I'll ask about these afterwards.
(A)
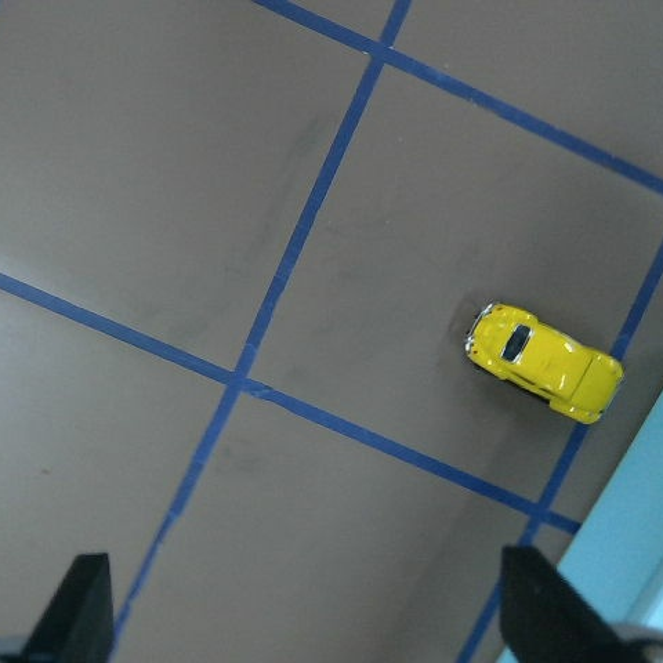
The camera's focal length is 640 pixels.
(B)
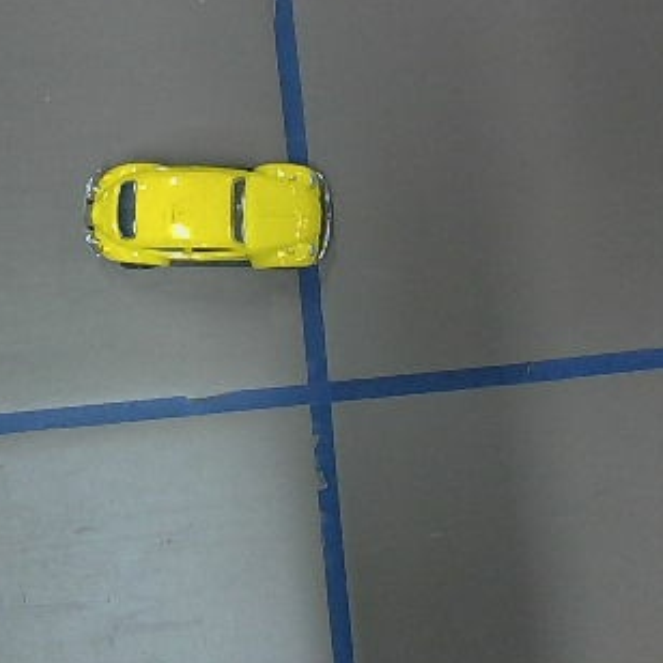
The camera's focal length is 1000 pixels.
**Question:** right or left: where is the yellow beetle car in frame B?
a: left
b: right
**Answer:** a

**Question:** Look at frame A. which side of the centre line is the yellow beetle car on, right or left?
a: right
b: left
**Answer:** a

